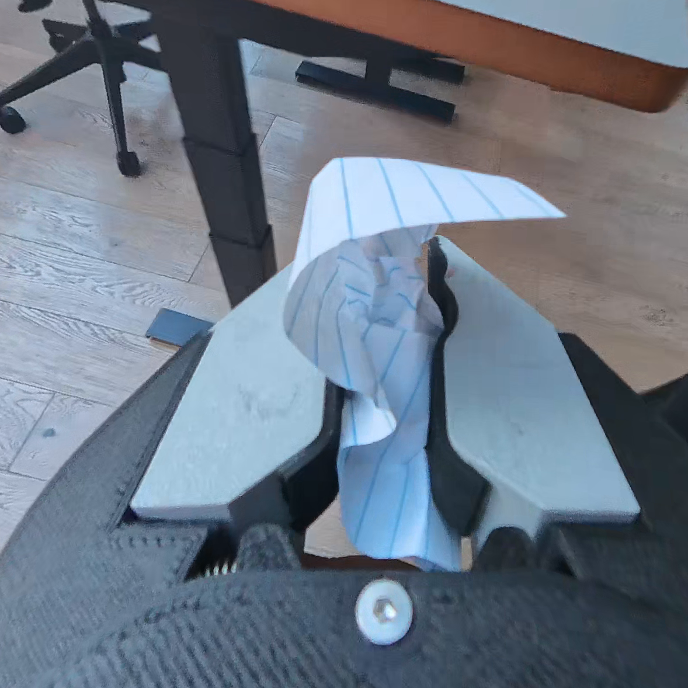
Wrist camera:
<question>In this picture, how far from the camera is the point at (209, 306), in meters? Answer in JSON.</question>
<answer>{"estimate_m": 1.20}</answer>
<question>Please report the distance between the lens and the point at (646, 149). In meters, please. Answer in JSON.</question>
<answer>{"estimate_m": 1.53}</answer>
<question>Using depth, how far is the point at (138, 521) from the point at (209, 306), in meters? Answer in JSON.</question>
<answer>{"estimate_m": 1.18}</answer>
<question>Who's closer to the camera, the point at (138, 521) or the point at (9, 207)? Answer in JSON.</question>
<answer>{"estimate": "point at (138, 521)"}</answer>
